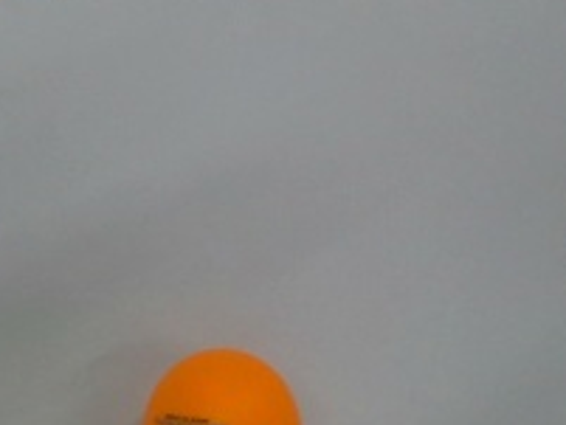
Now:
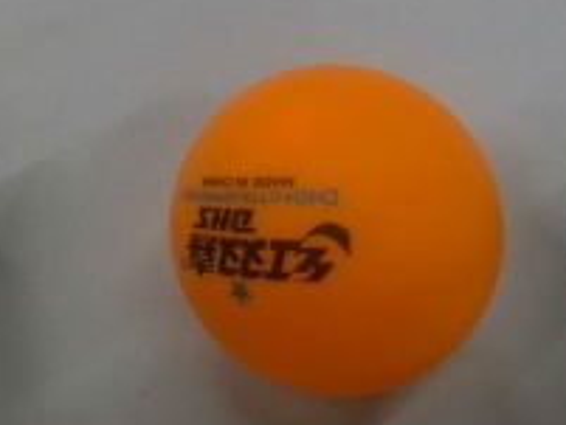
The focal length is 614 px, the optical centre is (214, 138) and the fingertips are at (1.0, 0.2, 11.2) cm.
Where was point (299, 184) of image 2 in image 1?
[211, 422]
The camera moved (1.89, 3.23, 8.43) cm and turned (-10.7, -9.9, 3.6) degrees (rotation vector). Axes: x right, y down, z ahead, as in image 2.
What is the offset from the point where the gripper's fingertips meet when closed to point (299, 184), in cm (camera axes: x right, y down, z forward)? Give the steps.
Same point in image 1: (211, 422)
Lens distortion: small
Corrected for the turn = (211, 422) rotated by (10.7, 9.9, -3.6) degrees = (329, 292)
Parallax in y = 292 - 184 = 108 px
Pixels from centre = 292 - 138 = 154 px
Depth = (focal length × move down - pixels from centre × move ahead) / parallax = (614 × 3.23 - 154 × 8.43) / 108 = (1983.22 - 1298.22) / 108 = 685 / 108 = 6.3 cm
Right of the camera = (x - centre x) × depth / focal length = (299 - 214) × 6.3 / 614 = 0.9 cm
Down from the camera = (y - centre y) × depth / focal length = (184 - 138) × 6.3 / 614 = 0.5 cm
Offset = (right, down, depth) - fingertips = (0.9, 0.5, 6.3) - (1.0, 0.2, 11.2) = (-0.1, 0.3, -4.9) cm
Between the fingers? maybe
